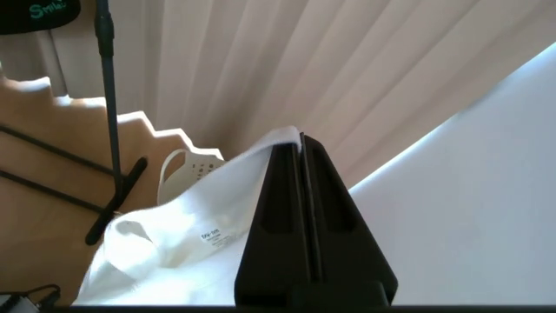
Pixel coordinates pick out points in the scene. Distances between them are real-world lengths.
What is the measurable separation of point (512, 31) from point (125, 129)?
1497 millimetres

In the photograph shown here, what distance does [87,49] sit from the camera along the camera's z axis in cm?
109.8

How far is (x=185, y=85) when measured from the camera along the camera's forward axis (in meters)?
1.184

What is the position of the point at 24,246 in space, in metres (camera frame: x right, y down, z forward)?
(-0.876, 0.307, 0.961)

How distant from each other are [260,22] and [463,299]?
949mm

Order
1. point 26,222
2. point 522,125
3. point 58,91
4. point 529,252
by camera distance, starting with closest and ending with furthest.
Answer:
point 529,252 → point 522,125 → point 26,222 → point 58,91

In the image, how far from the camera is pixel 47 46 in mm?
1054

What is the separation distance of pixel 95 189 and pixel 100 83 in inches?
18.99

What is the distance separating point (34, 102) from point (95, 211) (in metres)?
0.606

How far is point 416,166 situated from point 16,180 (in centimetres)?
151.2

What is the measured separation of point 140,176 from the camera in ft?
4.105

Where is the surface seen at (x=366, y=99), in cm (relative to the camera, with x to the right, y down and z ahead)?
(31.5, -20.6, 99.4)

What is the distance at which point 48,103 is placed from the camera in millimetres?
1263

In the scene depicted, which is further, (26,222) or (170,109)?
(170,109)

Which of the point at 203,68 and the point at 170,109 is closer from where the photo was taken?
the point at 203,68

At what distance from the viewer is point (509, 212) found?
0.674 m

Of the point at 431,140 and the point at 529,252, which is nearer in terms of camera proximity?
the point at 529,252

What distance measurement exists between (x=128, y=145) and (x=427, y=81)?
126.1 centimetres

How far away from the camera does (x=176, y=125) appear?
4.566ft

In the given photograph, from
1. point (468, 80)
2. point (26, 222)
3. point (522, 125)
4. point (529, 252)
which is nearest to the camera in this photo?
point (529, 252)

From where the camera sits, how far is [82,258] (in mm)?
1009

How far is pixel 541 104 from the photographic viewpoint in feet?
2.344

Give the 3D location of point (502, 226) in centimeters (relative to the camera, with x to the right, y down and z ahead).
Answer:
(54.7, 16.6, 67.5)
